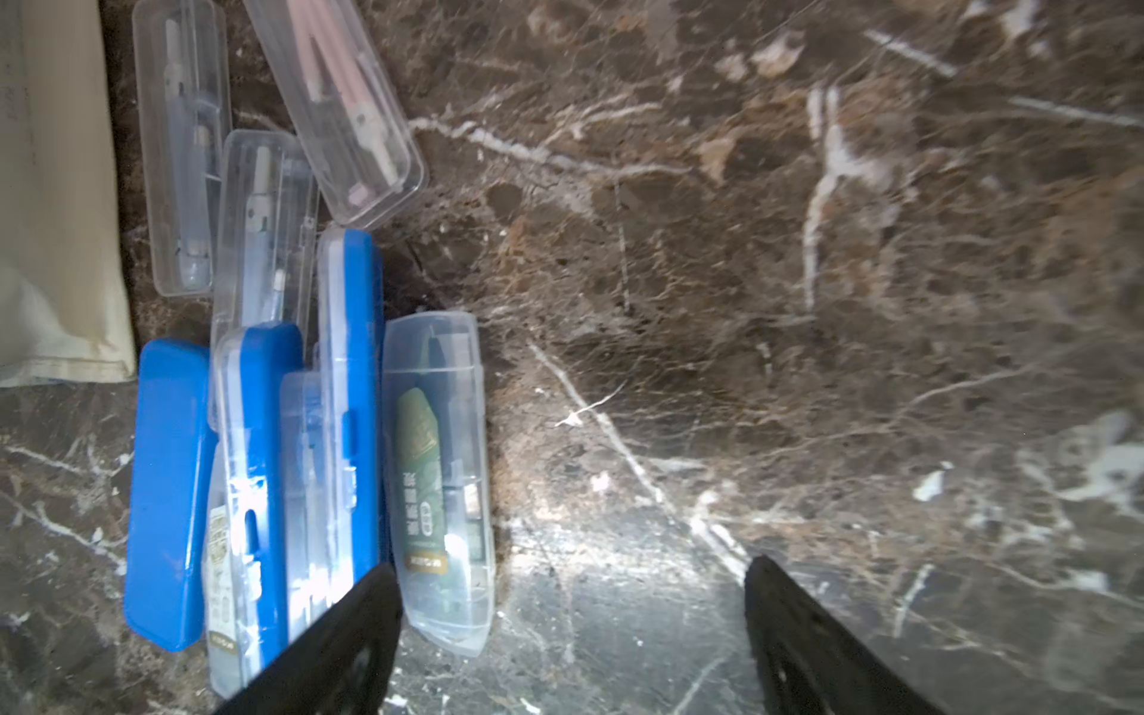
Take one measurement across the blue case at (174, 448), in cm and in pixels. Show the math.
Physical span ≈ 15.8 cm
Opposite edges: (161, 646), (182, 342)
Span in pixels = √((182 − 161)² + (646 − 342)²) = 305 px
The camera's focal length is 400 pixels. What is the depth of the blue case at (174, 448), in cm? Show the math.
Distance from the camera = focal length × physical span ÷ span in pixels = 400 × 15.8 ÷ 305 = 20.7 cm
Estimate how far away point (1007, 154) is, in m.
0.124
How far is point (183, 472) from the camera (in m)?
0.209
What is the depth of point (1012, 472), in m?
0.128
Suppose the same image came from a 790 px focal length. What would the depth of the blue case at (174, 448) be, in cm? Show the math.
Distance from the camera = focal length × physical span ÷ span in pixels = 790 × 15.8 ÷ 305 = 40.9 cm
